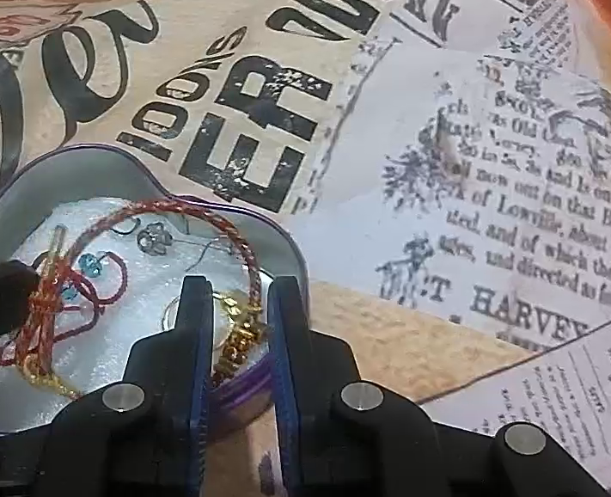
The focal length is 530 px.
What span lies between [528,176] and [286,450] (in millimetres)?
160

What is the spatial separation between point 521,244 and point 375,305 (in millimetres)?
62

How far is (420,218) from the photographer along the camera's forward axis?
189mm

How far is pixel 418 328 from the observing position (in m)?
0.17

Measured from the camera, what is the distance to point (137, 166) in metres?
0.16

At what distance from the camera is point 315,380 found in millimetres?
89

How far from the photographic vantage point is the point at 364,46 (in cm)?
21.2

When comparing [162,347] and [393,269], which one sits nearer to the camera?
[162,347]

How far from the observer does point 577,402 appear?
0.16 m

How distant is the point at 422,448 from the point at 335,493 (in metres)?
0.01

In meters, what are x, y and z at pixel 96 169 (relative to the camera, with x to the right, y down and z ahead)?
(-0.068, -0.025, 0.162)

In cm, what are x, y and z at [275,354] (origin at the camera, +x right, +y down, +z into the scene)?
(-0.5, 2.0, 9.7)

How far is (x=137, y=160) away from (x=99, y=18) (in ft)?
0.44

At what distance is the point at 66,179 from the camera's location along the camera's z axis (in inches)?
6.30

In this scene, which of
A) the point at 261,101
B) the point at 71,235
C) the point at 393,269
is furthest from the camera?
the point at 261,101

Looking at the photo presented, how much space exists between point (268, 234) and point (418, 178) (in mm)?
73

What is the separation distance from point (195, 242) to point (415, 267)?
0.246 ft

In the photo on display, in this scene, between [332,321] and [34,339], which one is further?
[332,321]

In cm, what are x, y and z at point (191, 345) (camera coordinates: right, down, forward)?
(-2.0, 1.8, 9.5)

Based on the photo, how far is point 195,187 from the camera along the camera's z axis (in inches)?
7.57

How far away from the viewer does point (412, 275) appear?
17.9 centimetres

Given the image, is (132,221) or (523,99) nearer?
(132,221)

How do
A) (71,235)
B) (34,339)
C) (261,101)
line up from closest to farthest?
(34,339) → (71,235) → (261,101)
